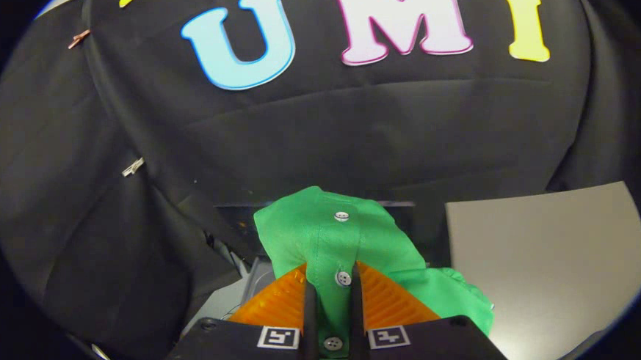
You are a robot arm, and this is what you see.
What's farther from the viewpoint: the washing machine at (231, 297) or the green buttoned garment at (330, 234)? The washing machine
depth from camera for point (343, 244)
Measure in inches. Around 5.8 inches
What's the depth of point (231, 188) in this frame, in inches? Around 35.2 inches
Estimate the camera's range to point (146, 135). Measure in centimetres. Around 72.1 centimetres
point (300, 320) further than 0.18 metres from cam No
